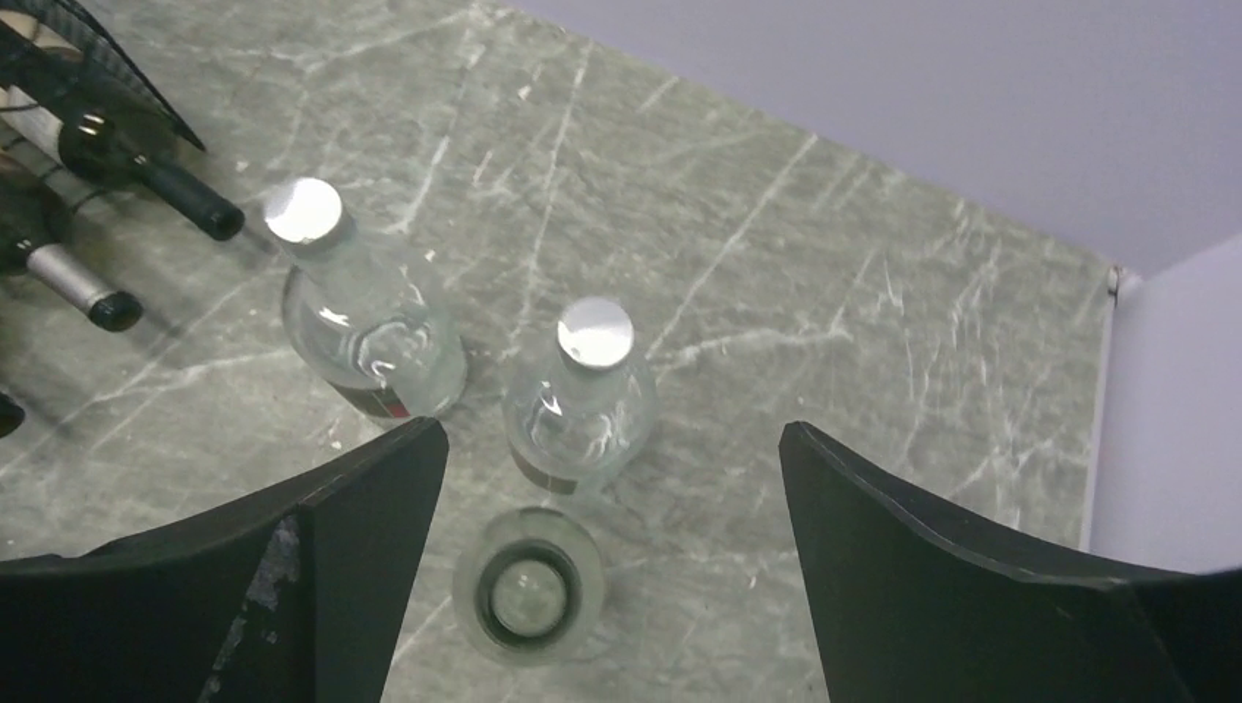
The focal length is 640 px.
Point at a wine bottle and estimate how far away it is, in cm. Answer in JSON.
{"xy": [110, 138], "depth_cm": 45.3}
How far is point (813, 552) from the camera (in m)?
0.12
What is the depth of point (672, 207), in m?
0.58
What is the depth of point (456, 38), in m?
0.61
